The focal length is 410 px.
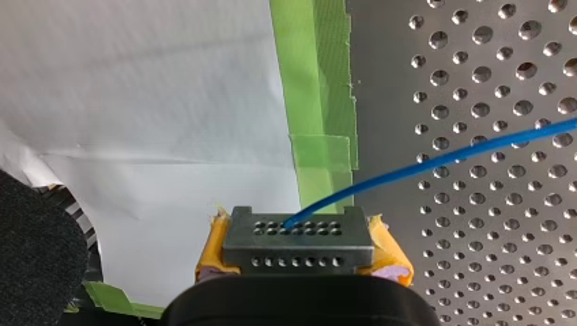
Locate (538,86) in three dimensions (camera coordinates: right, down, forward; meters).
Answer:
(0.123, -0.044, 0.205)

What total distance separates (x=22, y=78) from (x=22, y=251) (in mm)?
172

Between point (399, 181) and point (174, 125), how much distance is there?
167mm

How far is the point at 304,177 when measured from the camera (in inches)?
11.11

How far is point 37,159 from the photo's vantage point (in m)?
0.405

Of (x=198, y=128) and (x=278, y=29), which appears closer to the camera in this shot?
(x=278, y=29)

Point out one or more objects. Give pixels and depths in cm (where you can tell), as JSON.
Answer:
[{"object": "green tape", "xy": [320, 102], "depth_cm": 24.5}, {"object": "blue cable", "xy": [441, 159]}]

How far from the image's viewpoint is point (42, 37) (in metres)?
0.303

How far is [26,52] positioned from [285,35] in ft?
0.724

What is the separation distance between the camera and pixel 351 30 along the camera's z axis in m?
0.216

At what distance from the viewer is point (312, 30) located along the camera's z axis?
0.222 meters

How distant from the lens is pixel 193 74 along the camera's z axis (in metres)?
0.270

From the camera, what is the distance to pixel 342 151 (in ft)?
0.855

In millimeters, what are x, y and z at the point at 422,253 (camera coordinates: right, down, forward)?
(94, 56, 293)

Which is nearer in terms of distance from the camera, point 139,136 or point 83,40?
point 83,40

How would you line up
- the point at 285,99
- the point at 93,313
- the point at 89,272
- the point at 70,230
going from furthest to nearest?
the point at 93,313
the point at 89,272
the point at 70,230
the point at 285,99

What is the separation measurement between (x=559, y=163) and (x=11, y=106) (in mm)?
425

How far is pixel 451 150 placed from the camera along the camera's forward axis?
9.43 inches
